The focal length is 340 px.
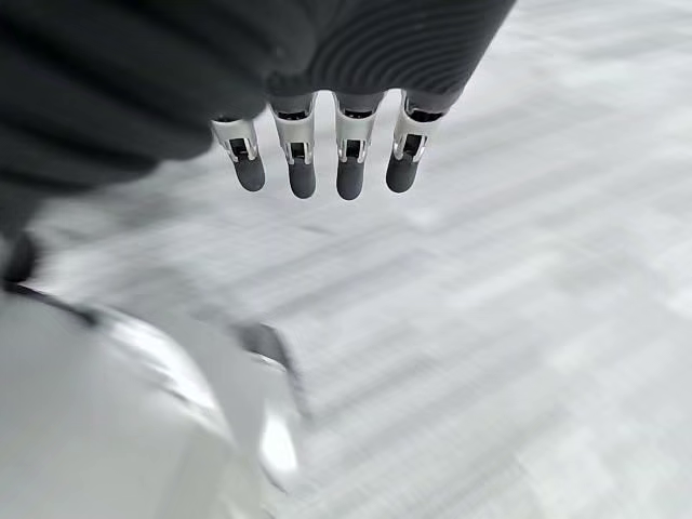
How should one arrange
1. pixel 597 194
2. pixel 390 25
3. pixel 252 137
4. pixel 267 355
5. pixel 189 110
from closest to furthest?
pixel 390 25 → pixel 189 110 → pixel 252 137 → pixel 267 355 → pixel 597 194

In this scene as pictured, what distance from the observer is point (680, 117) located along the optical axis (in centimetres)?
85.2

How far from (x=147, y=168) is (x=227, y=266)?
1.272 feet

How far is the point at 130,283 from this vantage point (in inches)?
19.29

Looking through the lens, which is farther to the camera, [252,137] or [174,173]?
[174,173]

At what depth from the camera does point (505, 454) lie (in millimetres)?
573

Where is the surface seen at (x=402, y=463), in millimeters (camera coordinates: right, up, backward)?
(116, -296, -536)

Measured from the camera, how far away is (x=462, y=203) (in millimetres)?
662

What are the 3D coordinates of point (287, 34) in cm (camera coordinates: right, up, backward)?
(-0.8, 4.7, -6.6)

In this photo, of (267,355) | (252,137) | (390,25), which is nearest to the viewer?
(390,25)

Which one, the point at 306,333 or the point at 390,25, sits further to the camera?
the point at 306,333

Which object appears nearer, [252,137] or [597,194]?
[252,137]

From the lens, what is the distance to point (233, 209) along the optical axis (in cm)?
55.6

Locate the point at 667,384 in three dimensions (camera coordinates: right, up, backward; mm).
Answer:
(679, -220, -672)

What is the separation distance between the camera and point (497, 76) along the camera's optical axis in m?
0.744

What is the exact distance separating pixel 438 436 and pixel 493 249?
356mm

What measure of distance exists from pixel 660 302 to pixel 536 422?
0.402m

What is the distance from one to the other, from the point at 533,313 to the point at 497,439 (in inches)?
9.45

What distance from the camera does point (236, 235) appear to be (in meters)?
0.549

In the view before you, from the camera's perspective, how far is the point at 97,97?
11.3cm

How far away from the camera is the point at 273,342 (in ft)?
1.730

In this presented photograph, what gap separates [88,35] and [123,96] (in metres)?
0.022

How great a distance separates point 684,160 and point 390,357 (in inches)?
35.90
